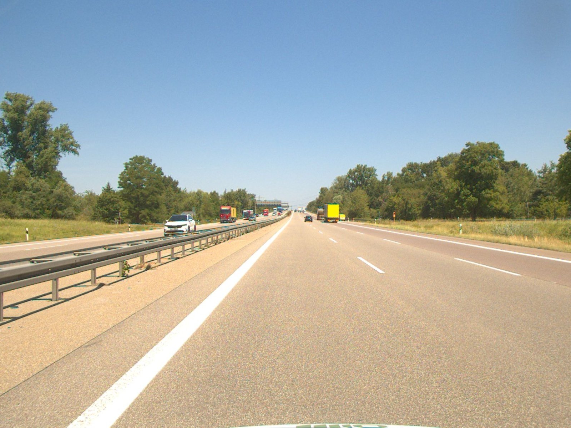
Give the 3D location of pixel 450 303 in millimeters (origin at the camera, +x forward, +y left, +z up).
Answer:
(10109, -2936, -1509)

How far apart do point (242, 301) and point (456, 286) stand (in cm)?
501

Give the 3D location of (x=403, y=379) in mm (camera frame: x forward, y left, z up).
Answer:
(5404, -1113, -1487)

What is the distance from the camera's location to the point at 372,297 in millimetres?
10777

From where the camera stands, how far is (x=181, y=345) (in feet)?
23.4

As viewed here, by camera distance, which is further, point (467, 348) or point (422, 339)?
point (422, 339)

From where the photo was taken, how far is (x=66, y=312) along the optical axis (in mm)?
9216

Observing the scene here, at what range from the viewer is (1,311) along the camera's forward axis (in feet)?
28.2

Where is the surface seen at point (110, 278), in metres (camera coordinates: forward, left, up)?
(14.33, 4.28, -1.50)

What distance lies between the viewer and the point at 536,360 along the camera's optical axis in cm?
603

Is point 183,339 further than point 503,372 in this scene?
Yes

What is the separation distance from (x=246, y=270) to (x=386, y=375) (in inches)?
421

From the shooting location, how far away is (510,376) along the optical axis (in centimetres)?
540

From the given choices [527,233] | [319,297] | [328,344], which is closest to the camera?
[328,344]

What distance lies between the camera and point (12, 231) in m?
60.7

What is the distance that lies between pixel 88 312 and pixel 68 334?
5.74 ft

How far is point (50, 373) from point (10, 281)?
3122mm

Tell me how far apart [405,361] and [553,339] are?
241 centimetres

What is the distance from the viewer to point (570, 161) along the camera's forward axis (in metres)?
54.2

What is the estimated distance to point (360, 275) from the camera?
14.8m

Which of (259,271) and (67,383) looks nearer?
(67,383)

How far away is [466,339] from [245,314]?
340 cm

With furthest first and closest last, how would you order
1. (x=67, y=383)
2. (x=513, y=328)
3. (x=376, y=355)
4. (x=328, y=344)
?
(x=513, y=328) > (x=328, y=344) > (x=376, y=355) > (x=67, y=383)
